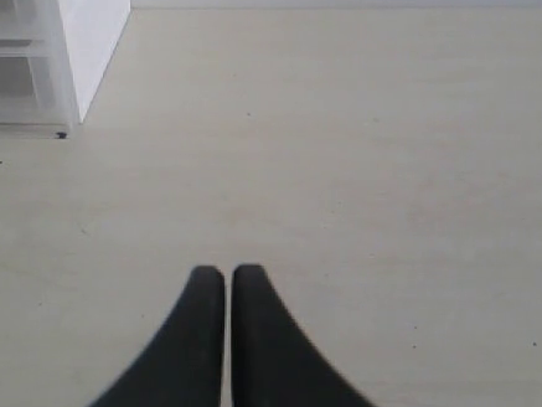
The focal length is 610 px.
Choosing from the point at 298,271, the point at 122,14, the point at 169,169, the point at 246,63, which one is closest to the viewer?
the point at 298,271

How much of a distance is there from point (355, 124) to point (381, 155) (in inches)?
1.72

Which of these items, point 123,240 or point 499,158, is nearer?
point 123,240

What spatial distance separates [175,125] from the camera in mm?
481

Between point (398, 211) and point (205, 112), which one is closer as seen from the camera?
point (398, 211)

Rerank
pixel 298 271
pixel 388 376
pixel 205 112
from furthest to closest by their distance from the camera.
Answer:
1. pixel 205 112
2. pixel 298 271
3. pixel 388 376

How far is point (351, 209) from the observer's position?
1.340ft

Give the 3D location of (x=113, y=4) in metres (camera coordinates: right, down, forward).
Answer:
(-0.151, -0.191, 0.567)

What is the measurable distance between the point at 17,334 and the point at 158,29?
38.3 cm

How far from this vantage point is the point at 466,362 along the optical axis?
0.322 metres

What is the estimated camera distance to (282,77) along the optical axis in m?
0.542

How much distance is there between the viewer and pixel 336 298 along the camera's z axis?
351mm

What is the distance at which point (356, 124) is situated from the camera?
486 millimetres

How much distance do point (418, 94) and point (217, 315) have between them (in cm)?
45.8

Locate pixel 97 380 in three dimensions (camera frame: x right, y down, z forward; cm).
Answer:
(-8.6, 8.7, 30.9)

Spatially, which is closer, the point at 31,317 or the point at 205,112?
the point at 31,317

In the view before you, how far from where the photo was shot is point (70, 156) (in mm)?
448

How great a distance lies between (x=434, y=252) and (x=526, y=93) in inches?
8.75

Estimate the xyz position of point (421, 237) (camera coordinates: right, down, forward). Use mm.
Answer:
(93, 21, 390)

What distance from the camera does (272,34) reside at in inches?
24.01

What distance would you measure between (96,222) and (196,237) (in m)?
0.068

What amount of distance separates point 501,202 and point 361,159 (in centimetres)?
9.7

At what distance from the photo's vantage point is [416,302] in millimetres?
350
